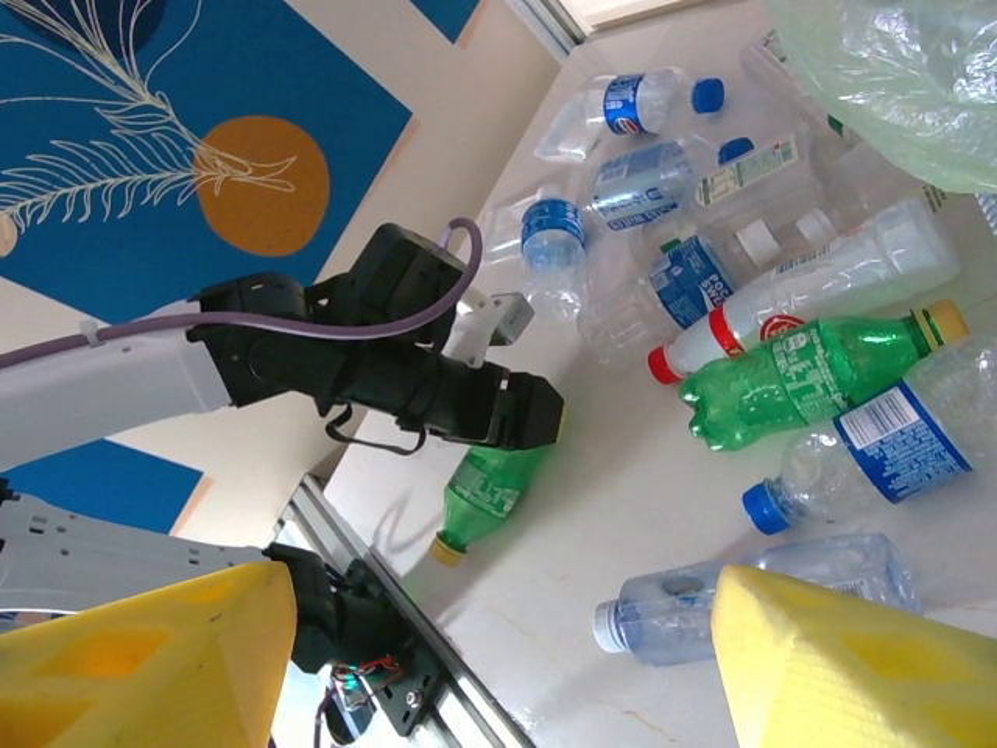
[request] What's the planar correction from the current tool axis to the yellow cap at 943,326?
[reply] Move the gripper 24.1 centimetres right and 5.4 centimetres down.
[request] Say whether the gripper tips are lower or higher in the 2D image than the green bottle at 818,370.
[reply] In the 2D image, the gripper tips appear lower than the green bottle at 818,370.
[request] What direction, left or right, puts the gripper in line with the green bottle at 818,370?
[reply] I'm going with right.
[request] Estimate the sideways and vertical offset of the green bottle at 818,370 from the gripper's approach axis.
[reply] You'd move 18.4 centimetres right and 8.5 centimetres down.
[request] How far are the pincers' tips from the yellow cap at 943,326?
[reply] Distance is 34.6 centimetres.
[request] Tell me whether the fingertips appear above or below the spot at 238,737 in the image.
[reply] The fingertips appear above the spot at 238,737 in the image.
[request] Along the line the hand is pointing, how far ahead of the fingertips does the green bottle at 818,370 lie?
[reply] I'd say 25.0 centimetres.
